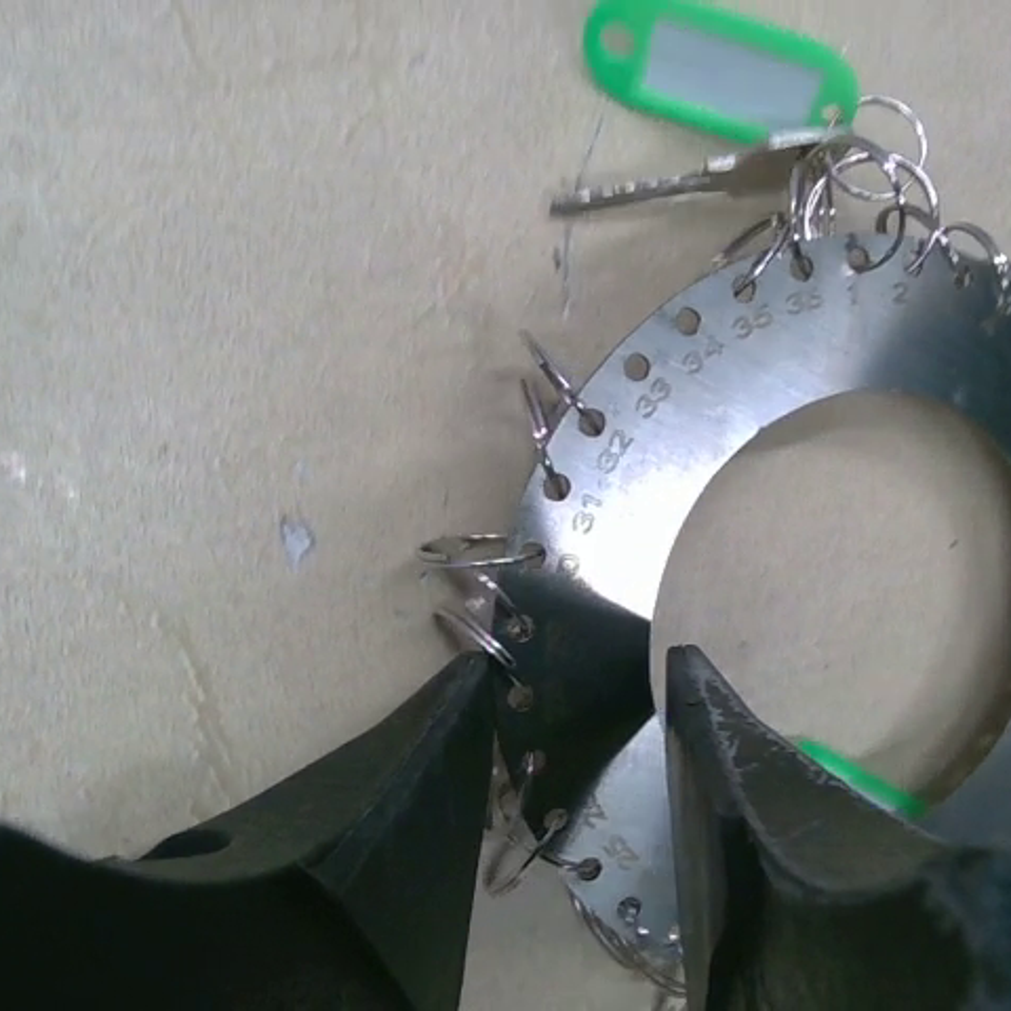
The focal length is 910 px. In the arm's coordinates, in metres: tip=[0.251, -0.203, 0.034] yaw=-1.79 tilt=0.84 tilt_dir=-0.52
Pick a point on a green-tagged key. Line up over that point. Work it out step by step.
Green-tagged key: at (687, 62)
Where the gripper would land: (578, 663)
Error right in the picture: about 0.024 m
Error up in the picture: about 0.109 m
Picture right, in the arm's axes = (cos(yaw), sin(yaw)) = (cos(-1.79), sin(-1.79)) = (-0.217, -0.976)
Picture up, in the arm's axes = (-sin(yaw), cos(yaw)) = (0.976, -0.217)
Move = error right * picture right + error up * picture up = 0.024 * (-0.217, -0.976) + 0.109 * (0.976, -0.217) = (0.101, -0.047) m
Goal = tip + move = (0.251, -0.203) + (0.101, -0.047) = (0.352, -0.250) m
Distance to move = sqrt(0.101^2 + (-0.047)^2) = 0.111 m
Already lined up (within 0.02 m)? 0.111 >= 0.02, so no
